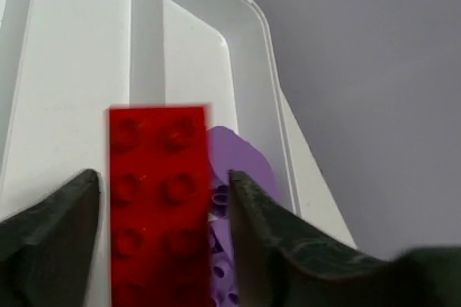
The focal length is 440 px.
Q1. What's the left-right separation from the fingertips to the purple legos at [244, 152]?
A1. 4.4 centimetres right.

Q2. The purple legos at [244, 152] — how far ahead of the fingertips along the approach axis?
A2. 7.7 centimetres.

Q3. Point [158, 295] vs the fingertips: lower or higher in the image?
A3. Lower.

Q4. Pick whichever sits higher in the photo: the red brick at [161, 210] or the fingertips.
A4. The fingertips.

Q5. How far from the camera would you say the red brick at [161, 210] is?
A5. 13.4 centimetres.

